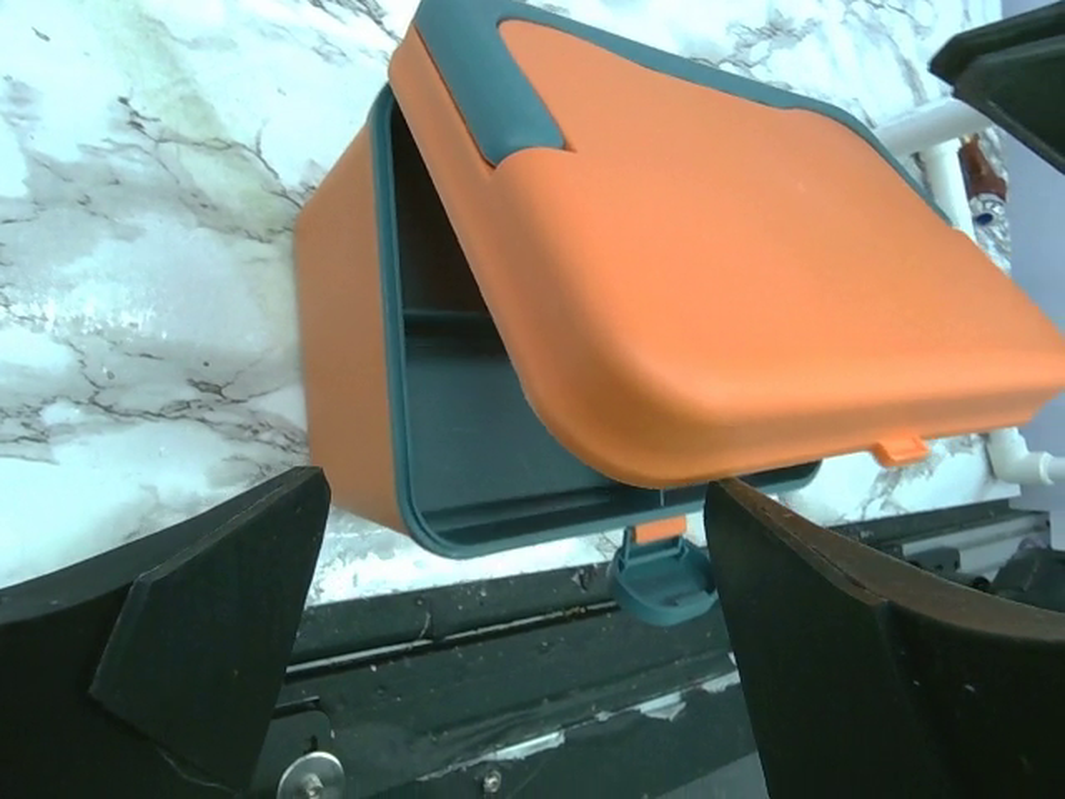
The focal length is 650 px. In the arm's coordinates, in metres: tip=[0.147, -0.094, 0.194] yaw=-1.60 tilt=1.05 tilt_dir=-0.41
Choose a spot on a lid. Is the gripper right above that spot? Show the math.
Lid: pixel (726, 292)
Going straight down, the gripper lands at: (392, 477)
Gap right in the picture ≈ 0.034 m
Gap up in the picture ≈ 0.043 m
Picture right, in the arm's axes = (cos(yaw), sin(yaw)) = (cos(-1.60), sin(-1.60)) = (-0.029, -1.000)
Picture up, in the arm's axes = (-sin(yaw), cos(yaw)) = (1.000, -0.029)
Move = gap right · picture right + gap up · picture up = 0.034 · (-0.029, -1.000) + 0.043 · (1.000, -0.029) = (0.042, -0.035) m
Target = tip + move = (0.147, -0.094) + (0.042, -0.035) = (0.189, -0.129) m
Distance to move = √(0.042² + (-0.035)²) = 0.055 m
Lined up (within 0.02 m)? 0.055 ≥ 0.02, so no
